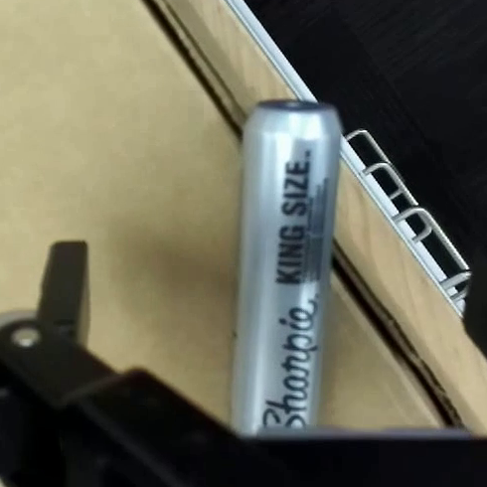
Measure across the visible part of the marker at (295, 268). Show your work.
Real size ≈ 2.0 cm
Endpoints: (239, 266), (330, 270)
Size in the image = √((330 − 239)² + (270 − 266)²) = 91 px
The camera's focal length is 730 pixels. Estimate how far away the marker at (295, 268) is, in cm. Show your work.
Depth = focal length × real size ÷ size in the image = 730 × 2.0 ÷ 91 = 16.0 cm
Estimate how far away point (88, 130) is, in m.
0.171
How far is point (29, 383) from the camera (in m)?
0.104
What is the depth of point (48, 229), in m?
0.178
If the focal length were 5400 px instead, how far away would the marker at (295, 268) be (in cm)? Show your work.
Depth = focal length × real size ÷ size in the image = 5400 × 2.0 ÷ 91 = 118.7 cm
